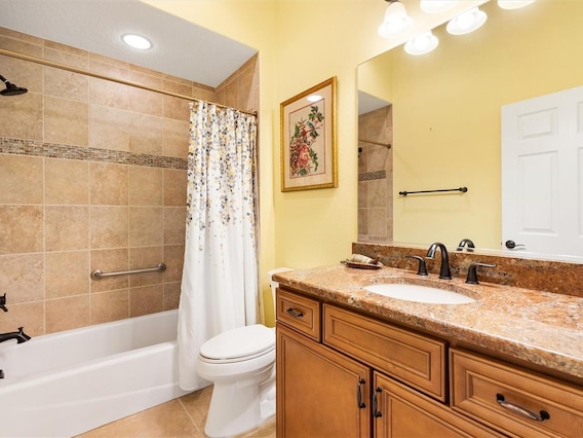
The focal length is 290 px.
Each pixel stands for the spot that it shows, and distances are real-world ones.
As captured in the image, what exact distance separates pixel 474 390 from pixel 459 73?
123 centimetres

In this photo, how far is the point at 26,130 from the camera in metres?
1.95

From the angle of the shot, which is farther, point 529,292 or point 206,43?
point 206,43

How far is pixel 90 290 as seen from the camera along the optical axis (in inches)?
85.8

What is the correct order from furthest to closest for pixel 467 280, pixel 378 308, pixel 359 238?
pixel 359 238 > pixel 467 280 > pixel 378 308

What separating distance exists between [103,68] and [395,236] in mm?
2454

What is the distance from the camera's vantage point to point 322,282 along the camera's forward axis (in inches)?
42.3

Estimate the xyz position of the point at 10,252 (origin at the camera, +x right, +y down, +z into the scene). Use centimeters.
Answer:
(-182, 22, 191)

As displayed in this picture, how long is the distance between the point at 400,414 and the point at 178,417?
1442 mm

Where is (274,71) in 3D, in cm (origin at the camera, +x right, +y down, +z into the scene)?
(-12, -111, 216)

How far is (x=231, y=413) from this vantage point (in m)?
1.51

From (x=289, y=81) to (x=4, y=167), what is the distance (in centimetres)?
194

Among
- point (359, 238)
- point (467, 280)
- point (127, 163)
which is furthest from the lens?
point (127, 163)

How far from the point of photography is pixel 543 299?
84cm

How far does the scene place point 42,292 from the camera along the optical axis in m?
2.02

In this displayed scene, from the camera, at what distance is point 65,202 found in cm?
208

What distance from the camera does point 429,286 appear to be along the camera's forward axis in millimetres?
1106

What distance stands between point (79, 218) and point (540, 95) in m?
2.72

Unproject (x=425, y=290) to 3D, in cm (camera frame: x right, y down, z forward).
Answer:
(53, 28, 111)

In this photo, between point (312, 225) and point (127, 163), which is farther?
point (127, 163)

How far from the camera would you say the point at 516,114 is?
1.05m

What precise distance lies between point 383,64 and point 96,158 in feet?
6.88

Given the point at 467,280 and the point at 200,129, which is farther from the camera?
the point at 200,129
